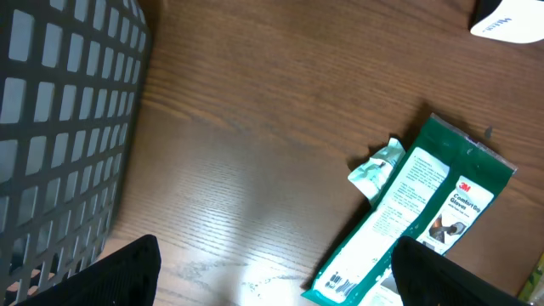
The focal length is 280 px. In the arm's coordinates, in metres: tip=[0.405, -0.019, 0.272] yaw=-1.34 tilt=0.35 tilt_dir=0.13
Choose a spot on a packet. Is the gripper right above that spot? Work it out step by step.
Packet: pixel (369, 177)
Spot straight below the gripper: (264, 155)
Offset right in the image: about 0.135 m
Offset up in the image: about -0.025 m
Image right, in the arm's axes = (cos(yaw), sin(yaw)) = (cos(-1.34), sin(-1.34)) = (0.229, -0.973)
Image up, in the arm's axes = (-sin(yaw), cos(yaw)) = (0.973, 0.229)
Move = offset right * image right + offset up * image up = 0.135 * (0.229, -0.973) + (-0.025) * (0.973, 0.229) = (0.007, -0.137) m
New position = tip + move = (0.405, -0.019) + (0.007, -0.137) = (0.412, -0.156) m
Distance to move = sqrt(0.007^2 + (-0.137)^2) = 0.137 m
Lined up (within 0.02 m)? 0.137 >= 0.02, so no
